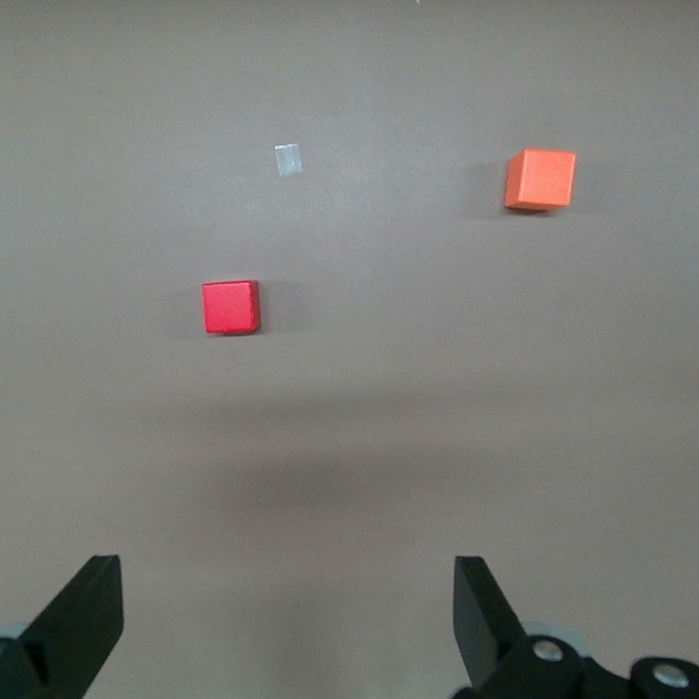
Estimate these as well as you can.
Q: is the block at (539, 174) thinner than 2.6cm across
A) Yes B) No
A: B) No
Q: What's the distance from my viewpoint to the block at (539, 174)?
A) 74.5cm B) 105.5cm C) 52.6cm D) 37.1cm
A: C) 52.6cm
